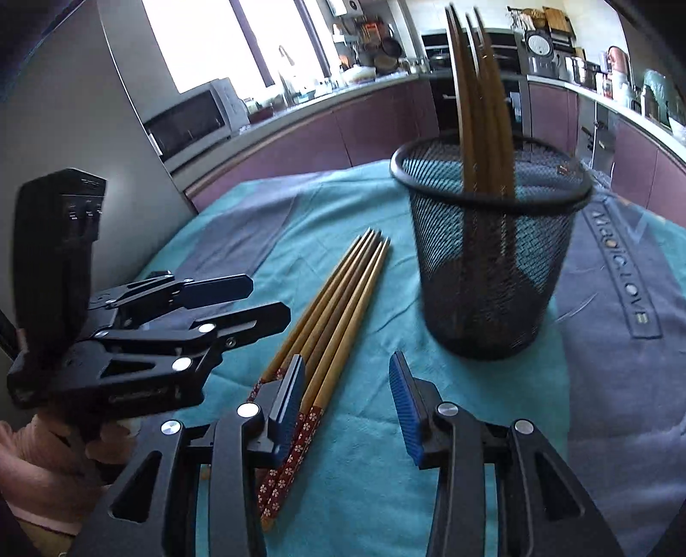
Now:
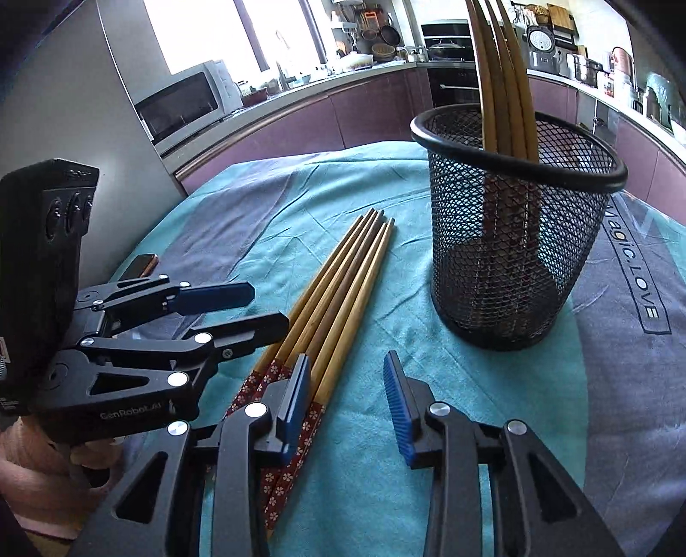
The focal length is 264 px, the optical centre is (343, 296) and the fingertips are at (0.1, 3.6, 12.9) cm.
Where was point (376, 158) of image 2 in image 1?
[375, 178]
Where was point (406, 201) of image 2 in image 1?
[402, 220]
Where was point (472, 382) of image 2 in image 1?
[456, 389]
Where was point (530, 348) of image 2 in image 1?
[512, 356]
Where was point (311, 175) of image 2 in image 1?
[315, 196]
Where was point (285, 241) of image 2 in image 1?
[290, 261]
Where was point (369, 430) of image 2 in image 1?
[361, 430]
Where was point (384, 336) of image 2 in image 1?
[377, 348]
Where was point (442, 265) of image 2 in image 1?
[427, 286]
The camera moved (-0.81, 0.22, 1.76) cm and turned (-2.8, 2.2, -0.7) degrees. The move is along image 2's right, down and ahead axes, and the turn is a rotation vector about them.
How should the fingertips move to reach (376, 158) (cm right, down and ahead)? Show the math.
Match in image 1: (375, 178)
Lens distortion: too large to triangulate
Depth ~ 26.7 cm
Right of the camera ~ 3.7 cm
Down from the camera ~ -15.6 cm
Offset = (right, down, depth) - fingertips = (3.7, -15.6, 26.7) - (0.1, 3.6, 12.9) = (3.6, -19.2, 13.8) cm
Between the fingers? no
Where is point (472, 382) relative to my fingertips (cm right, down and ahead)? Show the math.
Match in image 1: (456, 389)
Lens distortion: too large to triangulate
Depth ~ 11.2 cm
Right of the camera ~ 6.2 cm
Down from the camera ~ 4.2 cm
Offset = (right, down, depth) - fingertips = (6.2, 4.2, 11.2) - (0.1, 3.6, 12.9) = (6.1, 0.6, -1.7) cm
Between the fingers? no
